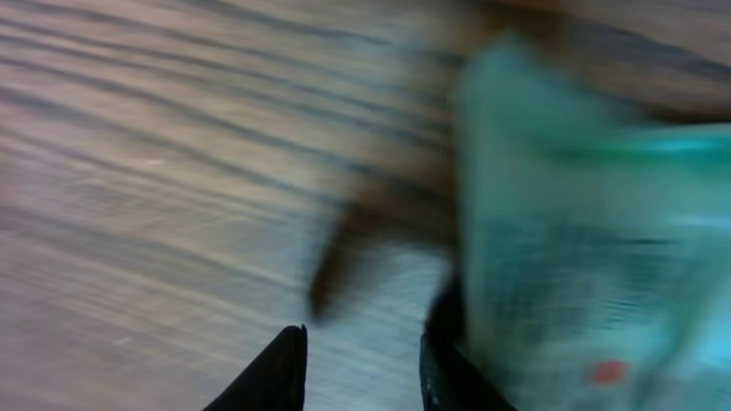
- additional distance the spot at (260,338) beyond the spot at (710,239) (centimeters): 4.2
- further back: the spot at (653,363) or the spot at (339,382): spot at (339,382)
- Distance (the spot at (339,382), the spot at (104,136)) (centimeters): 8.8
- the spot at (477,330) camera distance (centimeters): 9.0
- the spot at (559,191) camera range (centimeters): 7.0
- the spot at (104,136) distance to camera (centimeters): 8.9
